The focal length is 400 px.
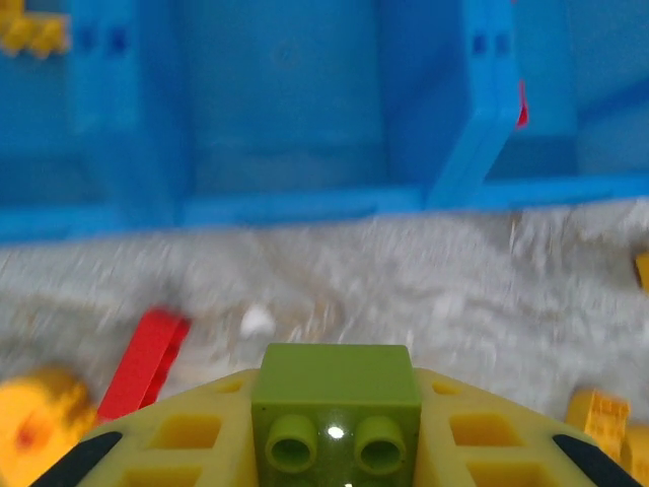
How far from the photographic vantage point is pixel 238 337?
254mm

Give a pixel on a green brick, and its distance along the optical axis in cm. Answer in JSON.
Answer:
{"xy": [337, 390], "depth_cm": 7.1}

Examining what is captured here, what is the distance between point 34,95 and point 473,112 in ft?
0.808

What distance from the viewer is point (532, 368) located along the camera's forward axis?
291 millimetres

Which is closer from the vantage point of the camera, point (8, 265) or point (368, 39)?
point (8, 265)

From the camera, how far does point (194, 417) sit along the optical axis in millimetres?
70

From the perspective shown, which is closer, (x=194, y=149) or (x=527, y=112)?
(x=194, y=149)

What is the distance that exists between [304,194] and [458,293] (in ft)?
0.464

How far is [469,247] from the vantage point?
0.283m

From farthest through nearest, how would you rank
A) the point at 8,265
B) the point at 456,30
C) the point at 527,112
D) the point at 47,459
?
the point at 527,112
the point at 8,265
the point at 47,459
the point at 456,30

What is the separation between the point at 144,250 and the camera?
245 mm

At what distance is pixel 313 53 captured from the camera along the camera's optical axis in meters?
0.263

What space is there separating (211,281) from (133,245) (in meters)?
0.052

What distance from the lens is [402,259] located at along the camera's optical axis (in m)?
0.274

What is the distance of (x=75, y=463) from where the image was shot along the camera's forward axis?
56mm

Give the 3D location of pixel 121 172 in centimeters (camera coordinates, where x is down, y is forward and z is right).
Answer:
(-2.8, 15.6, -8.2)

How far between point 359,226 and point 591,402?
8.16 inches

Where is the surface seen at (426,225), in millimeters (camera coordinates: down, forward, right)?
(-13, 278, 68)
